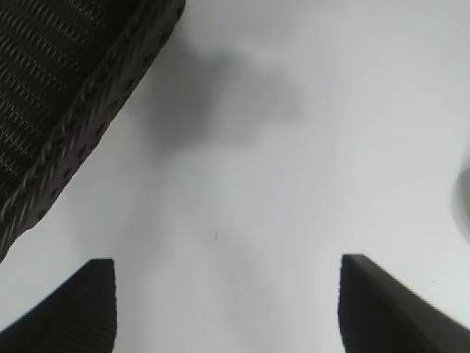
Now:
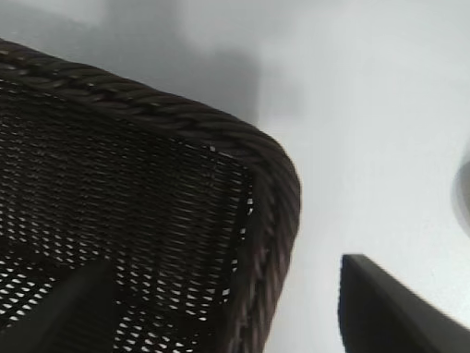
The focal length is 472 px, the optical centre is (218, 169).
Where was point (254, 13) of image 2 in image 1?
[256, 20]
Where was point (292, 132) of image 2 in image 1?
[293, 138]
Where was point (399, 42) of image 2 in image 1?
[399, 49]
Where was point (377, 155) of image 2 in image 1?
[377, 161]
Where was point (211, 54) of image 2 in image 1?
[214, 61]
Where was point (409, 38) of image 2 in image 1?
[409, 45]
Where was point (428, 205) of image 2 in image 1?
[429, 211]
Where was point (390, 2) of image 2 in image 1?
[390, 9]
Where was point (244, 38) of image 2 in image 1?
[246, 44]
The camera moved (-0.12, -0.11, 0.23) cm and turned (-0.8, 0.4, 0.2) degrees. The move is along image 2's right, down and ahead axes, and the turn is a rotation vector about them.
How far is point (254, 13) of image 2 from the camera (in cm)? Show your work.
Same point in image 1: (256, 20)
Lens distortion: small
Without the rotation = (256, 20) rotated by (0.8, -0.4, -0.2) degrees = (252, 13)
Shift in x = 252 - 254 = -2 px, too small to triangulate
Estimated depth ≈ 29.8 cm
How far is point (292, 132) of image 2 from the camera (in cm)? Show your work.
Same point in image 1: (293, 138)
Lens distortion: small
Without the rotation = (293, 138) rotated by (0.8, -0.4, -0.2) degrees = (290, 131)
Shift in x = 290 - 292 = -2 px, too small to triangulate
Estimated depth ≈ 29.4 cm
